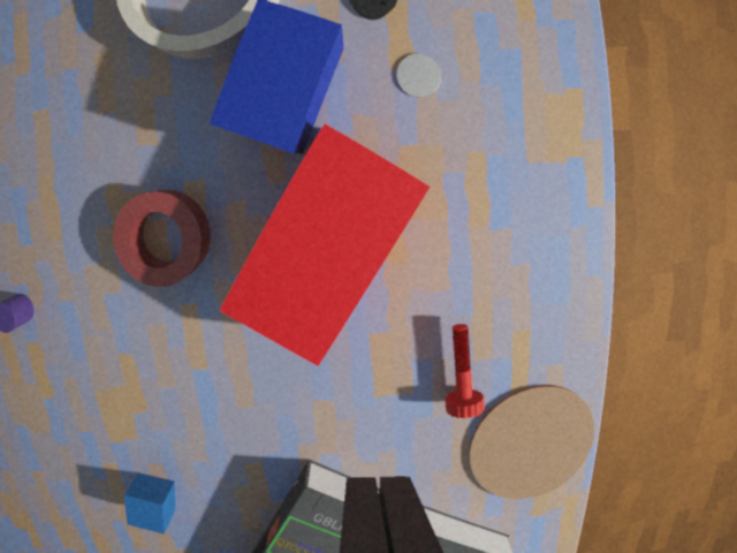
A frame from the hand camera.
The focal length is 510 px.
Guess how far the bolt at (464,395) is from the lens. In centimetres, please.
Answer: approx. 29.1 cm
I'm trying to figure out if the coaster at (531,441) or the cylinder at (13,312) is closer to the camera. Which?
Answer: the cylinder
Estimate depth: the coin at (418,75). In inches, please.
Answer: approx. 10.3 in
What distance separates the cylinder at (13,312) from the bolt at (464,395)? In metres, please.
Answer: approx. 0.287 m
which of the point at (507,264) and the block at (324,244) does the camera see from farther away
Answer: the point at (507,264)
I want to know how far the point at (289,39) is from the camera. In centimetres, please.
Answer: approx. 20.9 cm
